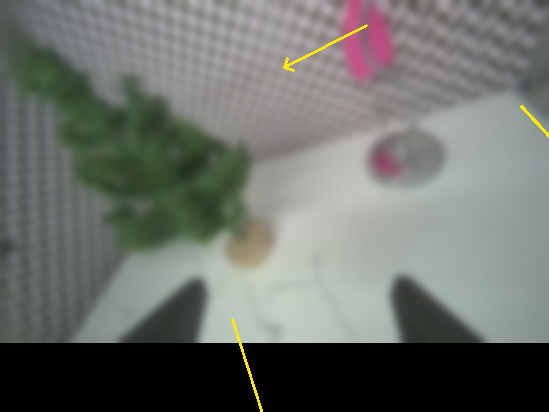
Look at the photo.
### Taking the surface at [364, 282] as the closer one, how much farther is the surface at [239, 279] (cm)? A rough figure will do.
10 cm

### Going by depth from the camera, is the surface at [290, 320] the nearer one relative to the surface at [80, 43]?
yes

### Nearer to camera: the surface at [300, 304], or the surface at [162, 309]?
the surface at [162, 309]

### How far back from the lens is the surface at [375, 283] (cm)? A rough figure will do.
29 cm

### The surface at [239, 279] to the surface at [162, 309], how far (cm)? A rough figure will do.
36 cm

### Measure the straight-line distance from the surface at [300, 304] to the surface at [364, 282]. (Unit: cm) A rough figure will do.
11 cm

